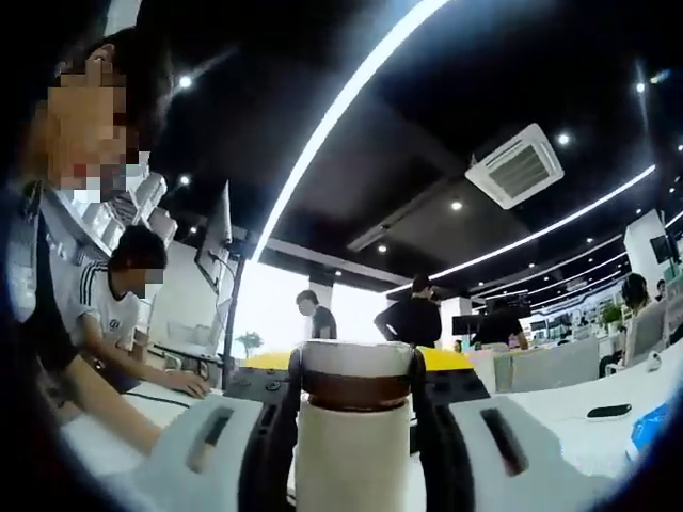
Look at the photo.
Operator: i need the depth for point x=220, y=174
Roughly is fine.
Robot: 267 centimeters
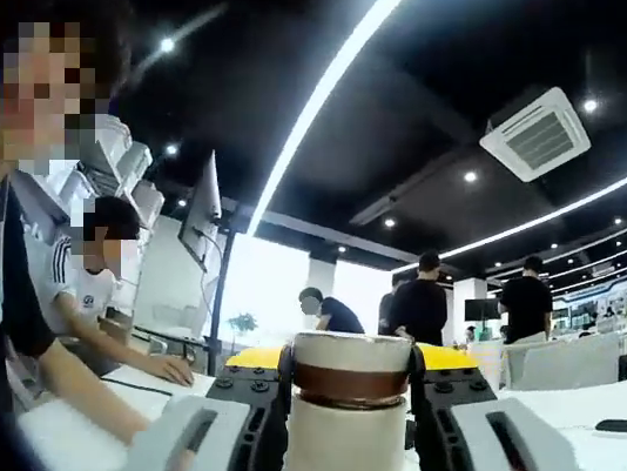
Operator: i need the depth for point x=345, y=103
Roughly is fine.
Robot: 208 centimeters
